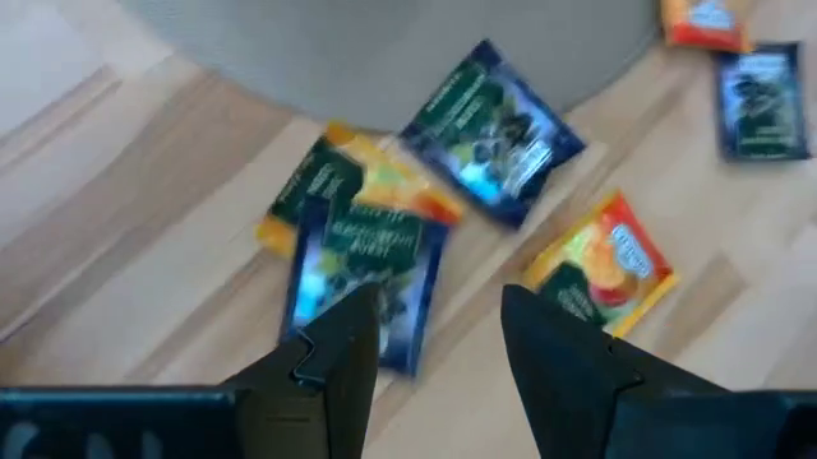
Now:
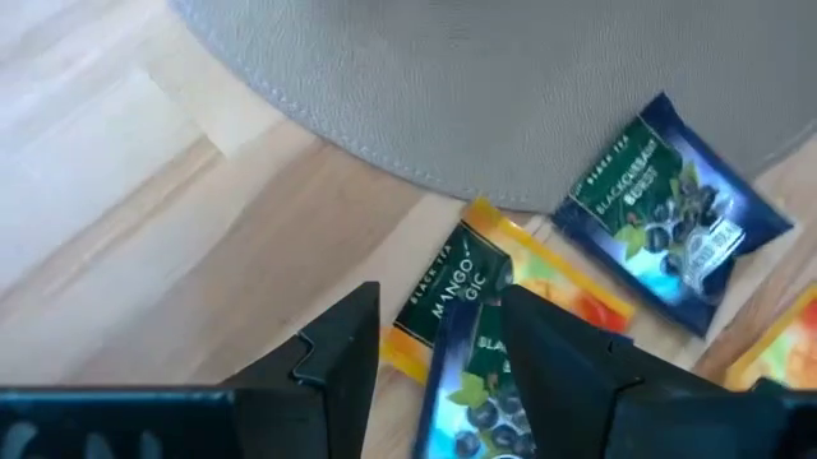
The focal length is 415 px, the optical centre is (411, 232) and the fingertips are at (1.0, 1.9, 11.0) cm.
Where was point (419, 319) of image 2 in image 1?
[287, 212]
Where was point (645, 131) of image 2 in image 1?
[474, 70]
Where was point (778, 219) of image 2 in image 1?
[577, 141]
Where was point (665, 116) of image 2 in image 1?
[489, 58]
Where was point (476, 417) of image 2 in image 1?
[331, 282]
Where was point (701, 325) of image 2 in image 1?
[517, 222]
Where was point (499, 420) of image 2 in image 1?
[348, 283]
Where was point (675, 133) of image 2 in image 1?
[497, 71]
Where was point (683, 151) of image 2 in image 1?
[504, 85]
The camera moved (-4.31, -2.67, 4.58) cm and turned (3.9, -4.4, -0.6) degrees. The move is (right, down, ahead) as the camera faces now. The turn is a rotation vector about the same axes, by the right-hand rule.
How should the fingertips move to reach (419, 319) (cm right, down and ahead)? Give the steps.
Same point in image 1: (287, 212)
Lens distortion: small
Corrected for the turn = (287, 212) rotated by (-3.9, 4.4, 0.6) degrees = (321, 239)
Shift in x = 321 - 419 = -98 px
Pixels from centre = 321 - 411 = -90 px
Depth = (focal length · move right - pixels from centre · move ahead) / shift = (415 · (-4.31) - (-90) · 4.58) / (-98) = (-1788.65 - (-412.2)) / (-98) = -1376.45 / (-98) = 14.0 cm
Right of the camera = (x - centre x) · depth / focal length = (419 - 411) · 14.0 / 415 = 0.3 cm
Down from the camera = (y - centre y) · depth / focal length = (319 - 232) · 14.0 / 415 = 2.9 cm
From the fingertips = (right, down, depth) - fingertips = (0.3, 2.9, 14.0) - (1.0, 1.9, 11.0) = (-0.7, 1.0, 3.0) cm
Is that point where the fingertips would close? no
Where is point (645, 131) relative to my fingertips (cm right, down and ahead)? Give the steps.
Same point in image 1: (474, 70)
Lens distortion: small
Corrected for the turn = (474, 70) rotated by (-3.9, 4.4, 0.6) degrees = (507, 100)
Shift in x = 507 - 645 = -138 px
Pixels from centre = 507 - 411 = 96 px
Depth = (focal length · move right - pixels from centre · move ahead) / shift = (415 · (-4.31) - 96 · 4.58) / (-138) = (-1788.65 - 439.68) / (-138) = -2228.33 / (-138) = 16.1 cm
Right of the camera = (x - centre x) · depth / focal length = (645 - 411) · 16.1 / 415 = 9.1 cm
Down from the camera = (y - centre y) · depth / focal length = (131 - 232) · 16.1 / 415 = -3.9 cm
From the fingertips = (right, down, depth) - fingertips = (9.1, -3.9, 16.1) - (1.0, 1.9, 11.0) = (8.1, -5.8, 5.1) cm
Is that point where the fingertips would close? no
